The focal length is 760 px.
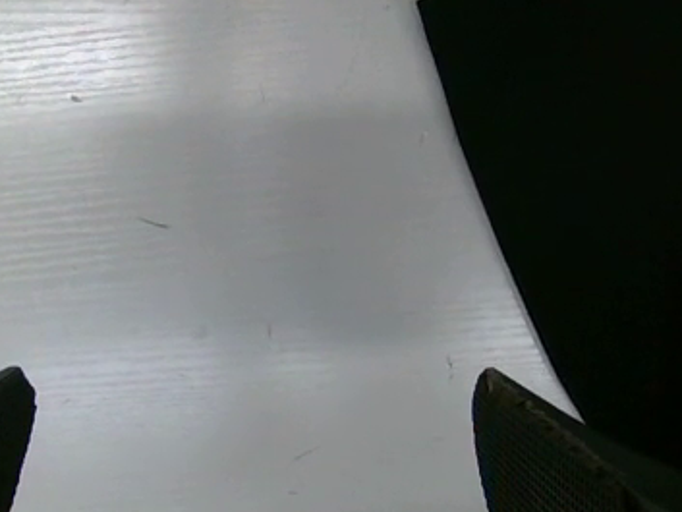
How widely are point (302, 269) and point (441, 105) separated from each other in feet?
0.29

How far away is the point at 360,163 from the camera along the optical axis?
0.32 meters

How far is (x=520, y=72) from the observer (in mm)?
317

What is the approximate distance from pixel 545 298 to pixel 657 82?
10.1cm

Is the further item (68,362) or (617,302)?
(617,302)

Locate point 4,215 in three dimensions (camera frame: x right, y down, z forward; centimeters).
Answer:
(-13.5, -1.6, 29.5)

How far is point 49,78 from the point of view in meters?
0.29

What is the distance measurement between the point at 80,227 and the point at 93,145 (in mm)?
34

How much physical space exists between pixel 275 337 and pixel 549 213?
0.13 metres

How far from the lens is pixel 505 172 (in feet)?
1.07

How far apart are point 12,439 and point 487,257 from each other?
24.2 cm

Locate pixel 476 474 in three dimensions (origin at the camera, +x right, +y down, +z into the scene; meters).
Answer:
(0.065, 0.105, 0.367)

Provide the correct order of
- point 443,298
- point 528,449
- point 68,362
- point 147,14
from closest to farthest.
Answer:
point 528,449, point 147,14, point 68,362, point 443,298

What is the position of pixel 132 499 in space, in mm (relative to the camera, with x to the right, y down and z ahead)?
(-96, 112, 338)

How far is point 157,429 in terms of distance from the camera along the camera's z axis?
33.1 centimetres

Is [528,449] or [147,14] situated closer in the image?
[528,449]

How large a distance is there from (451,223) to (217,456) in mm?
148

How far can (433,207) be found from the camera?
1.075 feet

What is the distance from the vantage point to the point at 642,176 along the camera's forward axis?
338 millimetres

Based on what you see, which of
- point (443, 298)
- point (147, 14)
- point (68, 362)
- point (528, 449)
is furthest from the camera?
point (443, 298)

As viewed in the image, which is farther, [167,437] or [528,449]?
[167,437]

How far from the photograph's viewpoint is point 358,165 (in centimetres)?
31.7

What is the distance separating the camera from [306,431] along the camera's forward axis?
345 mm
